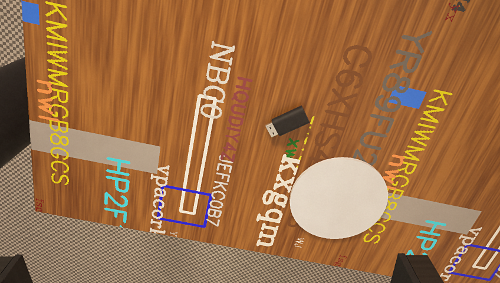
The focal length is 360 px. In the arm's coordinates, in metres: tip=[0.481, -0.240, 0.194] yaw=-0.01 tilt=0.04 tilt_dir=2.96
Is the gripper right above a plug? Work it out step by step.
Plug: pixel (288, 122)
Spot straight below the gripper: (241, 79)
Gap right in the image ≈ 0.038 m
Gap up in the image ≈ -0.033 m
Image right, in the arm's axes = (cos(yaw), sin(yaw)) = (cos(-0.01), sin(-0.01)) = (1.000, -0.010)
Image up, in the arm's axes = (-sin(yaw), cos(yaw)) = (0.010, 1.000)
Move = gap right × image right + gap up × image up = 0.038 × (1.000, -0.010) + (-0.033) × (0.010, 1.000) = (0.038, -0.033) m
Target = tip + move = (0.481, -0.240) + (0.038, -0.033) = (0.519, -0.273) m
Distance to move = √(0.038² + (-0.033)²) = 0.050 m
Lined up (within 0.02 m)? 0.050 ≥ 0.02, so no
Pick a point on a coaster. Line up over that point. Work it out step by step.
Coaster: pixel (338, 198)
Spot straight below the gripper: (241, 79)
Gap right in the image ≈ 0.090 m
Gap up in the image ≈ -0.112 m
Image right, in the arm's axes = (cos(yaw), sin(yaw)) = (cos(-0.01), sin(-0.01)) = (1.000, -0.010)
Image up, in the arm's axes = (-sin(yaw), cos(yaw)) = (0.010, 1.000)
Move = gap right × image right + gap up × image up = 0.090 × (1.000, -0.010) + (-0.112) × (0.010, 1.000) = (0.089, -0.113) m
Target = tip + move = (0.481, -0.240) + (0.089, -0.113) = (0.570, -0.353) m
Distance to move = √(0.089² + (-0.113)²) = 0.144 m
Lined up before moving (within 0.02 m)? 0.144 ≥ 0.02, so no
